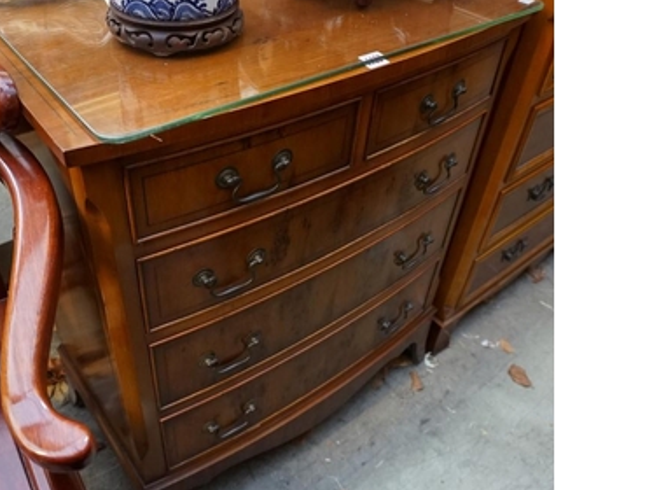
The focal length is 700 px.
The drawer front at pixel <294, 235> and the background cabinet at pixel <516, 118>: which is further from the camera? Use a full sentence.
Of the drawer front at pixel <294, 235> and the background cabinet at pixel <516, 118>, the one with the larger depth is the background cabinet.

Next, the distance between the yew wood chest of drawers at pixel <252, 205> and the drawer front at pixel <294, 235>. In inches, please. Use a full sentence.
The yew wood chest of drawers at pixel <252, 205> and the drawer front at pixel <294, 235> sit about 5.3 in from each other.

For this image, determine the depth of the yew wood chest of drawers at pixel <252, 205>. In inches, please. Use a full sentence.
By my estimate, the yew wood chest of drawers at pixel <252, 205> is 41.6 in from the camera.

